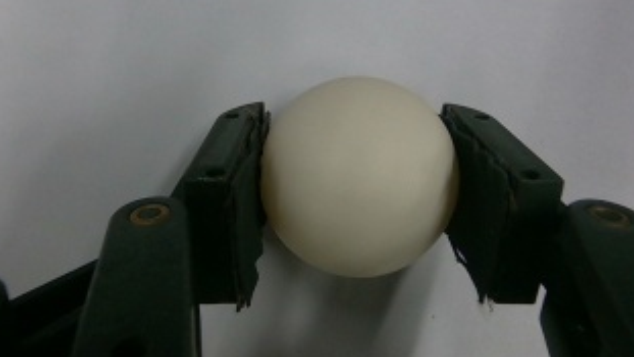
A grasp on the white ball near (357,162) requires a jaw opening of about 3.3cm.
